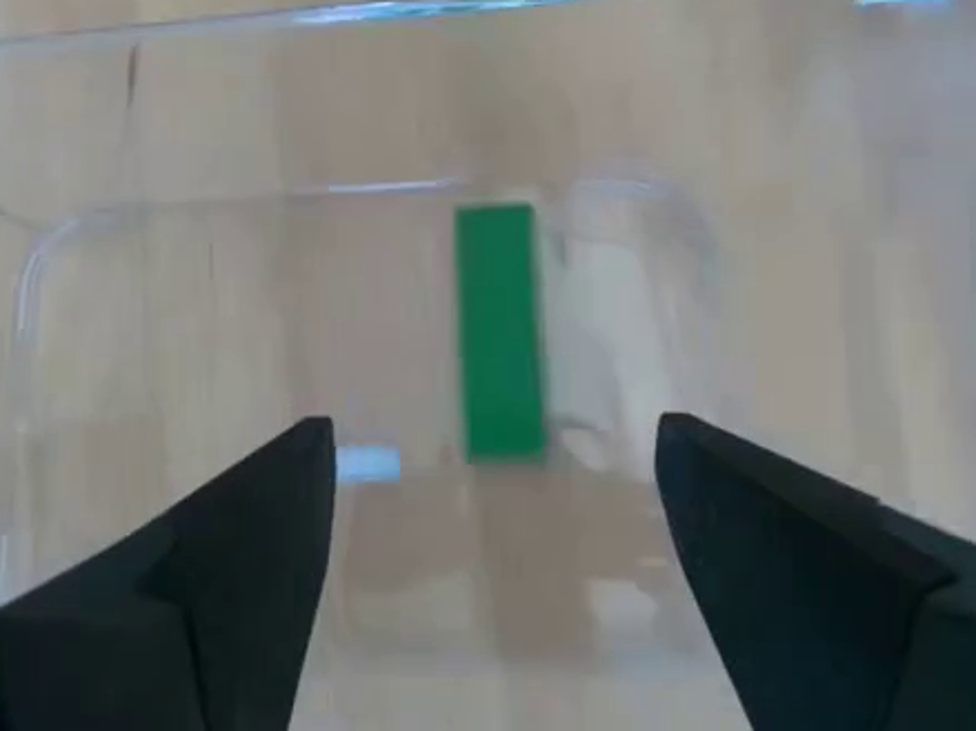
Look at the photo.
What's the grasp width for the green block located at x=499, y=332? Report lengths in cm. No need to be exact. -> About 3 centimeters.
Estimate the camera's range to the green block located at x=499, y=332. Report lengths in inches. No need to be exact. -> About 9 inches.
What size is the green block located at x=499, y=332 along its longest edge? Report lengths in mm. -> About 86 millimeters.
